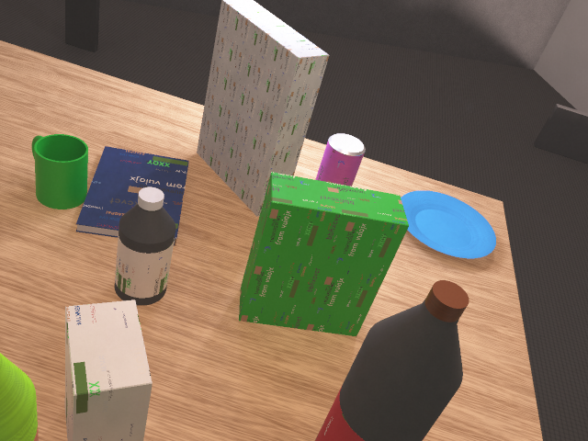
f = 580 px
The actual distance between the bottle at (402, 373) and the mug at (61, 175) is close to 59.2 cm.
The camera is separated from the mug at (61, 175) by 83.8 cm.
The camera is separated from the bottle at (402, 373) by 46.6 cm.
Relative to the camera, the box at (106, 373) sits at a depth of 49.1 cm.
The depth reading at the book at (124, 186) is 92.9 cm.
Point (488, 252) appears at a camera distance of 102.8 cm.
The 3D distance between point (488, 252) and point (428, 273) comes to 13.6 cm.
